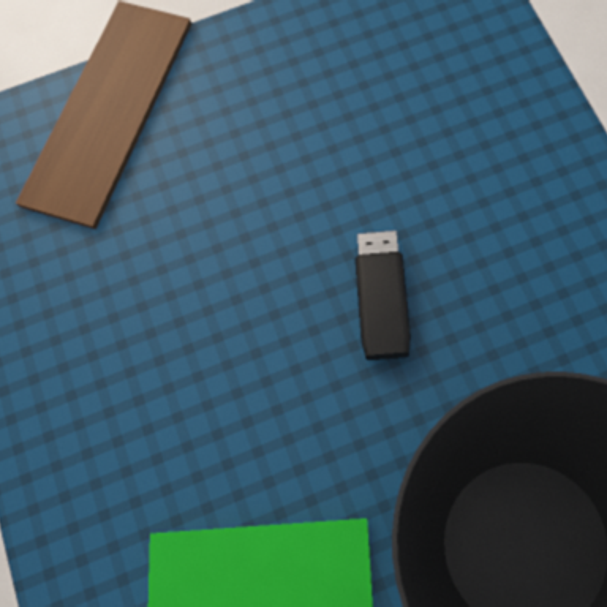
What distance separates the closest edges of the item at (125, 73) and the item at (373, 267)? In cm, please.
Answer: 9.8 cm.
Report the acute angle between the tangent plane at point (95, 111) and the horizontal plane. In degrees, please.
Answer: 0°.
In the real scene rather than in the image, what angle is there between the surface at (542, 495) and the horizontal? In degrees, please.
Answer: 0°.
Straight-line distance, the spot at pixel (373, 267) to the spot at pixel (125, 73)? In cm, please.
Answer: 13.4 cm.
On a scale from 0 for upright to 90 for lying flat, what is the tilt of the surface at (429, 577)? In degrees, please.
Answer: 19°.
